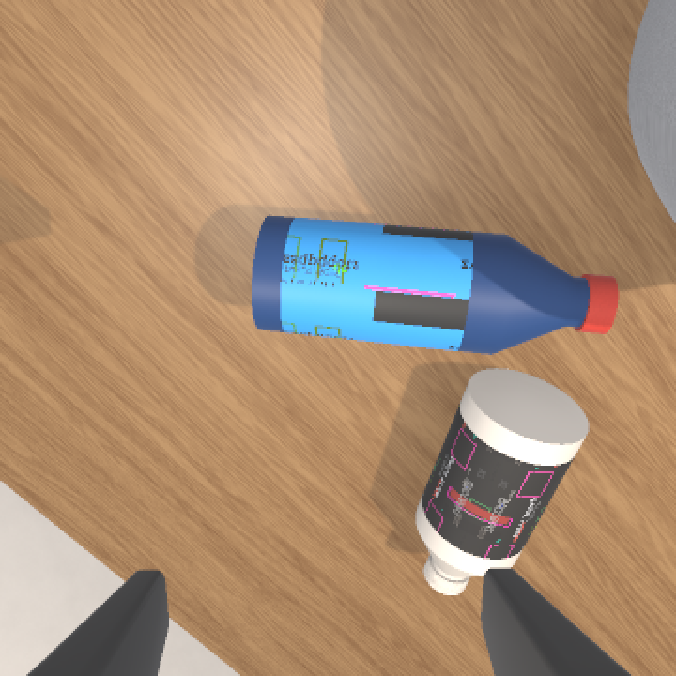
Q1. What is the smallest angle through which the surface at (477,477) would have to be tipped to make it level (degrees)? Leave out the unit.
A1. 32

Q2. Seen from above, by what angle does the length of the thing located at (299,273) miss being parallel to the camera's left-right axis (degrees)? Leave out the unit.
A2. 3

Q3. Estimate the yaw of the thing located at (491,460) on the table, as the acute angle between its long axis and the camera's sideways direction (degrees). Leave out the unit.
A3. 77

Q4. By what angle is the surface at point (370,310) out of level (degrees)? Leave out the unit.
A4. 2

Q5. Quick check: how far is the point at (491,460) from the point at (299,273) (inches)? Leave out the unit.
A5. 5.8

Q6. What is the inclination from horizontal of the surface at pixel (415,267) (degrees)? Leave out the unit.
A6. 42

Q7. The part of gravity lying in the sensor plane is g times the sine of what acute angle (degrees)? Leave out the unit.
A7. 30

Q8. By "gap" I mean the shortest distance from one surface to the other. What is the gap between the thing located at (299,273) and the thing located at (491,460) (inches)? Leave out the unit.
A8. 1.1

